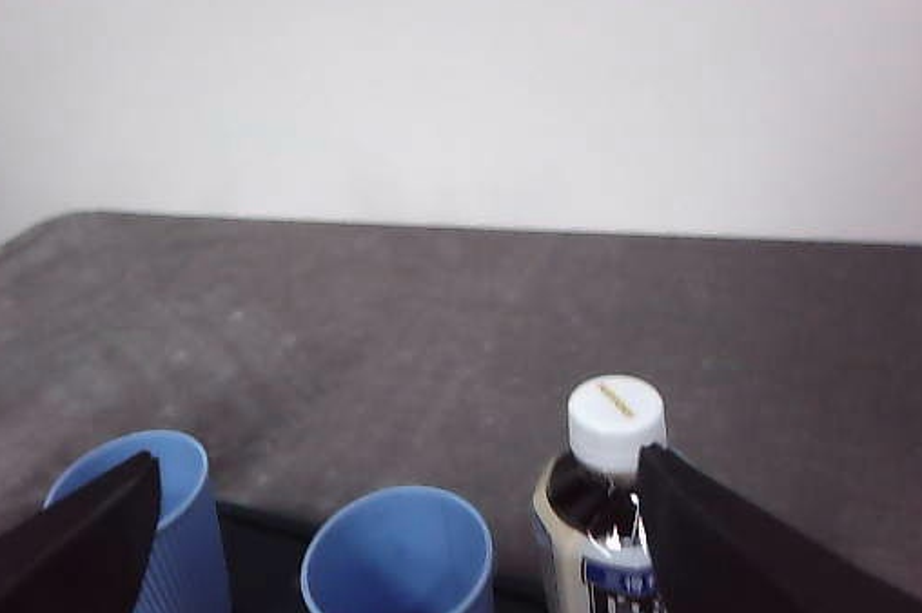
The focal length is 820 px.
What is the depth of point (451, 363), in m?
0.645
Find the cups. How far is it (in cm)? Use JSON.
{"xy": [403, 599], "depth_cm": 40.4}
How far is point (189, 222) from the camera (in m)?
0.979
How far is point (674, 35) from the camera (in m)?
0.668
